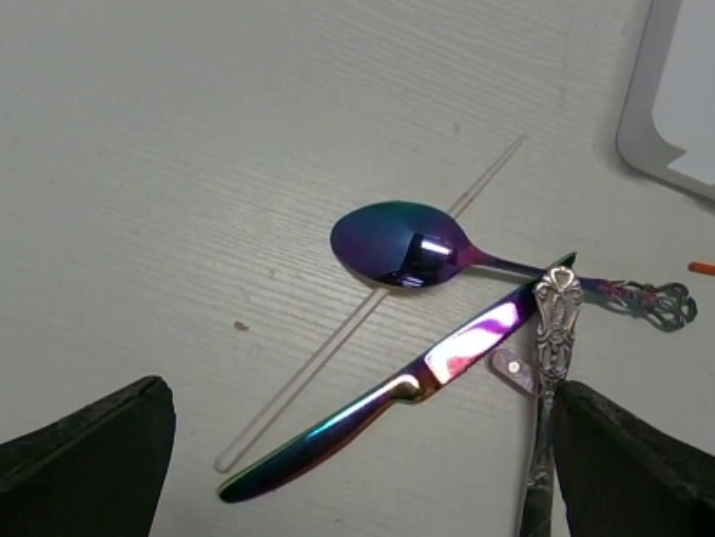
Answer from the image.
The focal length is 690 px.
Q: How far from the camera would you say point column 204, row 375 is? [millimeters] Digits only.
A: 325
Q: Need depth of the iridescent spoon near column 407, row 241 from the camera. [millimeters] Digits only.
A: 338
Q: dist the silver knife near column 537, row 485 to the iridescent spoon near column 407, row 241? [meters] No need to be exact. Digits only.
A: 0.14
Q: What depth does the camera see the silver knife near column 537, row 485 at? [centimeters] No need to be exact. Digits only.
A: 33
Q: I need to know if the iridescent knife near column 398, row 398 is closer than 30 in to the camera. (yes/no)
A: Yes
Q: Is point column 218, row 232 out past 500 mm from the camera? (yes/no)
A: No
